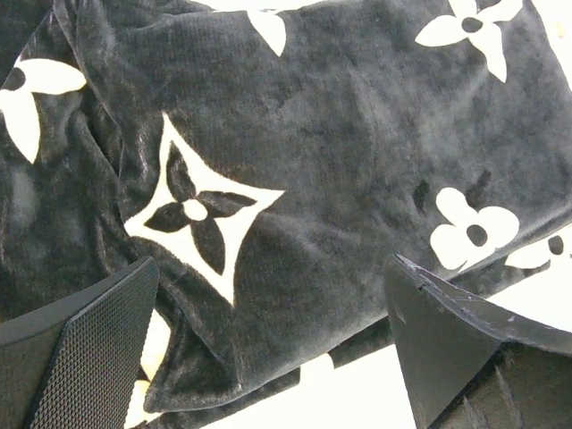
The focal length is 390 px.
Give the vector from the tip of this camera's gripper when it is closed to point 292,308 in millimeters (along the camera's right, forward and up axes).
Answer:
(12, 176, -60)

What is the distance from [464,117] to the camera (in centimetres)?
43.3

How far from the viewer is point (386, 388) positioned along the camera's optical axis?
0.427 metres

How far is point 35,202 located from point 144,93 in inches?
6.17

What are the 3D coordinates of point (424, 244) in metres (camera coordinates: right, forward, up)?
(0.134, 0.382, -0.029)

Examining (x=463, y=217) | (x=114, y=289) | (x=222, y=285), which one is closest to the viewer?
(x=114, y=289)

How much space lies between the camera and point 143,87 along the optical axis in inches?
13.23

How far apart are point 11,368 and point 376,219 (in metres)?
0.340

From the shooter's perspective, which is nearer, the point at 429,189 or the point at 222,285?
the point at 222,285

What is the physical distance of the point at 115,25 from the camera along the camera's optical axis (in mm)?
364

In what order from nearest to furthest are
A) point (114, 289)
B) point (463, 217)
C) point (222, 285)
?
point (114, 289) → point (222, 285) → point (463, 217)

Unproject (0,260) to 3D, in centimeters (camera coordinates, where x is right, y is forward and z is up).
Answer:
(-26.7, 34.6, -4.3)

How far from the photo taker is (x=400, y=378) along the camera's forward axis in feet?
1.422

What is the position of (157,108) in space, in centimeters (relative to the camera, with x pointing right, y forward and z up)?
(-11.3, 33.4, 9.3)

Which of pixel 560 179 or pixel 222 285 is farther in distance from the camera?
pixel 560 179

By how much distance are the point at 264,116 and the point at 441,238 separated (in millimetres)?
212

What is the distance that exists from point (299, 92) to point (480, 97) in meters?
0.213

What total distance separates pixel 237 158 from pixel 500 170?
0.292m

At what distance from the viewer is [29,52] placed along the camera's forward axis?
0.380 meters

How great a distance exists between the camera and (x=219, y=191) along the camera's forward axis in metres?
0.338

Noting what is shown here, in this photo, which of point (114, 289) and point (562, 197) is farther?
point (562, 197)

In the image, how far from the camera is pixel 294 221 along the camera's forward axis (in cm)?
34.8

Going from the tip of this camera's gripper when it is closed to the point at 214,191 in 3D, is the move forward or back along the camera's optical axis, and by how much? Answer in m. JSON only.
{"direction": "forward", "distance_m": 0.187}

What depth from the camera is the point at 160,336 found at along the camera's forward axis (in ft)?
1.125

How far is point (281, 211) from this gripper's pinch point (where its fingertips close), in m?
0.200

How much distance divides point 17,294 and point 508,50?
1.918 feet

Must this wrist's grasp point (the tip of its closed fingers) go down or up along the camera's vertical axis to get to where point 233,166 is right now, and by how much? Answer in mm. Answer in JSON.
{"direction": "up", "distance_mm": 62}
